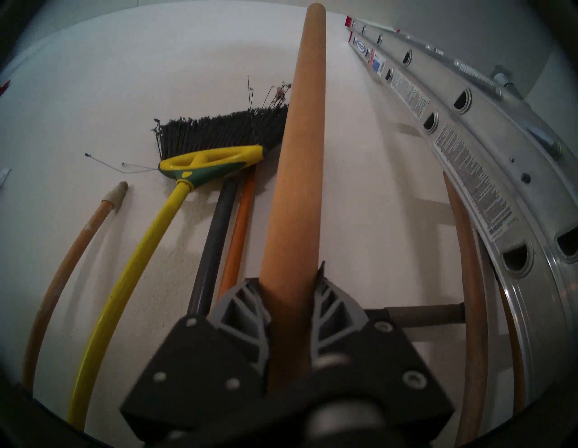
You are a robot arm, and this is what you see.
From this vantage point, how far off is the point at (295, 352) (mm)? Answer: 100 millimetres
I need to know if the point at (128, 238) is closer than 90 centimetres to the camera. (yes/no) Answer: Yes
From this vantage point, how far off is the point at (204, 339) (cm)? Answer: 6.7 centimetres
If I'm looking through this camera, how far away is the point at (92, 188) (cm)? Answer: 44.6 centimetres
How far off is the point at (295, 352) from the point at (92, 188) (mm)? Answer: 585 millimetres
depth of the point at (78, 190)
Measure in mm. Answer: 439 millimetres
